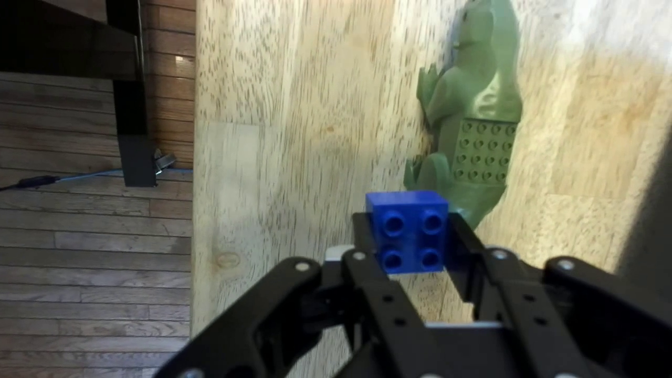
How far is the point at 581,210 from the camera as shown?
0.283 m

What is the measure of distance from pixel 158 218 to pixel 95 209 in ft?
0.564

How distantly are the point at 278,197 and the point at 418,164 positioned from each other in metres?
0.093

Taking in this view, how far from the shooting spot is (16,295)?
3.797 feet

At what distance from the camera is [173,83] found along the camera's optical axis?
1.062 m

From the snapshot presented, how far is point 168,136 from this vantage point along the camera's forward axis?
3.598 feet

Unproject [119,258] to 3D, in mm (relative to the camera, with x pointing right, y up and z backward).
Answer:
(-667, -202, -1174)

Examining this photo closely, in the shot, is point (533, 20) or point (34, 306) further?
point (34, 306)

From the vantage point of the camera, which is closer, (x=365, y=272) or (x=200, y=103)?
(x=365, y=272)

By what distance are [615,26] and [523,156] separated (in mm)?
98

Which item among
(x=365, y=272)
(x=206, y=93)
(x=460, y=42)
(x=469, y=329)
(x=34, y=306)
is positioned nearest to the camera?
(x=469, y=329)

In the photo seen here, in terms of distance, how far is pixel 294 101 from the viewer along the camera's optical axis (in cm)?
23.1

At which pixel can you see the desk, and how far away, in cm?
(315, 158), 24.3 cm

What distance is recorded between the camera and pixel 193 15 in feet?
3.363

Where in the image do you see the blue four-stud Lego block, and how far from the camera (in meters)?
[408, 236], 0.162 meters

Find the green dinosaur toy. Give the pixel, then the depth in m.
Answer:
(473,111), 0.193 m

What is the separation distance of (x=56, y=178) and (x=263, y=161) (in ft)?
3.573

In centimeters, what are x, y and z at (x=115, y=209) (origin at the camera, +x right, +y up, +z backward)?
(-65.6, -5.2, -113.0)

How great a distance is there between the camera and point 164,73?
1.050 metres

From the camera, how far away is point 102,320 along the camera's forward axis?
1223mm
